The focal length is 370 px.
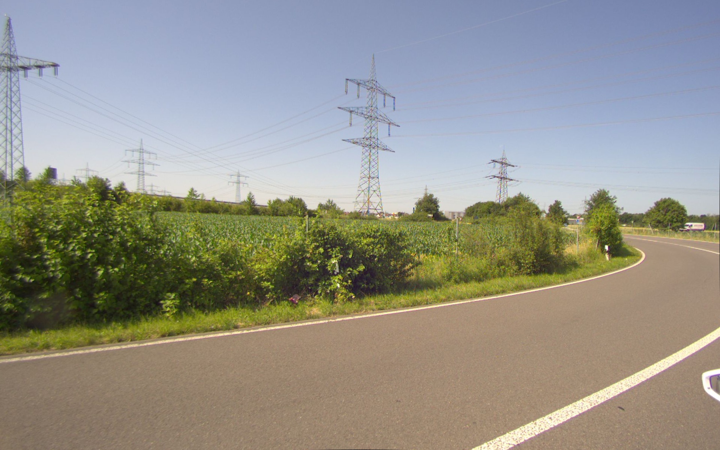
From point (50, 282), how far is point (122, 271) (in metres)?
1.06

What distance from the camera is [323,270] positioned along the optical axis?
27.3 ft

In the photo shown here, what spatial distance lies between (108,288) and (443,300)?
669 cm

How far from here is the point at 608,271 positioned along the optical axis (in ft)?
47.5

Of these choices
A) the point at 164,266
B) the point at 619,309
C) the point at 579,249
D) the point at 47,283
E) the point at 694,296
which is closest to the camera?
the point at 47,283

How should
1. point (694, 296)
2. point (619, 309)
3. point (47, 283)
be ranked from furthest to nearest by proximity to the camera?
point (694, 296)
point (619, 309)
point (47, 283)

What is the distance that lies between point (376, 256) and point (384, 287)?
75 cm

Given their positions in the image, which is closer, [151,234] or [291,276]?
[151,234]

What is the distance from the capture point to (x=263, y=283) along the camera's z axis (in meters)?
7.59

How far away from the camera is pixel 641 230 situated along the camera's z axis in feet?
183

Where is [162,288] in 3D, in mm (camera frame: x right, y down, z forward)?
(-3668, 1078, 6751)

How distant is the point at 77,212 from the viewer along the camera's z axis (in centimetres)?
616

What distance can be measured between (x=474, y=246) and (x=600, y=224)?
1176cm

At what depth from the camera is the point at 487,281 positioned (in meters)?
10.8

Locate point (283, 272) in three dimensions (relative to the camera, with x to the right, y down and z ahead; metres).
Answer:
(-1.72, 0.94, 8.03)

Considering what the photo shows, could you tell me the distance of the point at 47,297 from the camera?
233 inches

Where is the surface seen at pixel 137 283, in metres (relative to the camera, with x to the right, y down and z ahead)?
(-4.03, 0.96, 6.63)

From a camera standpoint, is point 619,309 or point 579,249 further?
point 579,249

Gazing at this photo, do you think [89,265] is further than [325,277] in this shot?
No

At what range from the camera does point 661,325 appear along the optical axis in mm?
6181

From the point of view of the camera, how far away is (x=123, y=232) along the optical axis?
6576mm

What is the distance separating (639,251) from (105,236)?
30117 millimetres

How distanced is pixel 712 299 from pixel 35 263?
1357cm
